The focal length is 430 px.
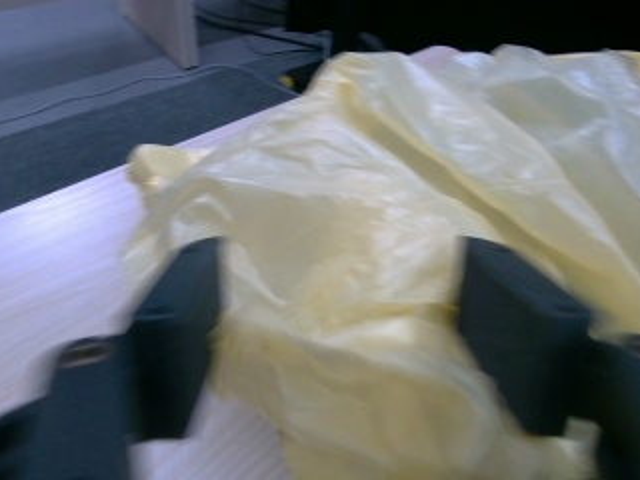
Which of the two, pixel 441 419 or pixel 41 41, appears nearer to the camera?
pixel 441 419

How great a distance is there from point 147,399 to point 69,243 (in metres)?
0.32

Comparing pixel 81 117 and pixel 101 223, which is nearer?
pixel 101 223

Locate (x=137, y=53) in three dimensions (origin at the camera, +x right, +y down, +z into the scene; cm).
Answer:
(-72.8, -74.3, 168.9)

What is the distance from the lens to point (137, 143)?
1359mm

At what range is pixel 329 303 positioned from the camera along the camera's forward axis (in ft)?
0.32

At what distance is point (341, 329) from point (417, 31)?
1.54 m

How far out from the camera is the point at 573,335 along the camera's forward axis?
0.221 feet

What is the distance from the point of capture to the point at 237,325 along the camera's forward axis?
93 millimetres

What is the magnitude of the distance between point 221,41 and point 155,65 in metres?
0.33

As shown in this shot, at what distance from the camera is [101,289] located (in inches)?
12.59

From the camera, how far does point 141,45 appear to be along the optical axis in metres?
1.73

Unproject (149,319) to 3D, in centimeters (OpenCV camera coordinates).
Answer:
(-2.7, 1.2, 6.7)

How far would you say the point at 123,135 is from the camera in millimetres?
1373

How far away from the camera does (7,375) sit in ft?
0.89

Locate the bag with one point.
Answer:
[407,181]

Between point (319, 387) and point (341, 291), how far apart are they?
2.1cm

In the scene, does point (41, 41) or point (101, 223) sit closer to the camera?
point (101, 223)
